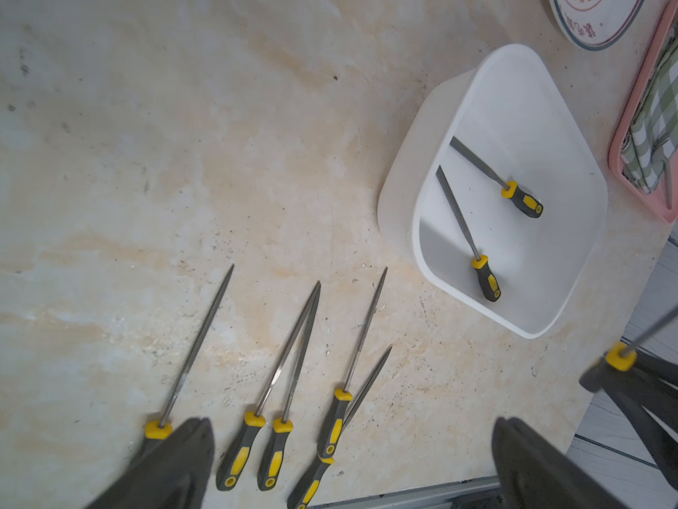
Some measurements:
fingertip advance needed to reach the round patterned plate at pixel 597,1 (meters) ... 0.310
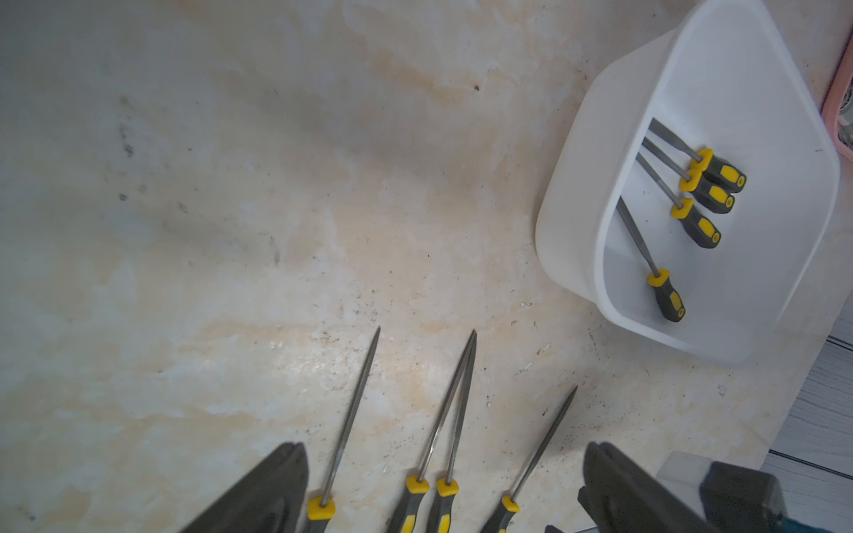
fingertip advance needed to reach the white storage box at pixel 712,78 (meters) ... 0.159
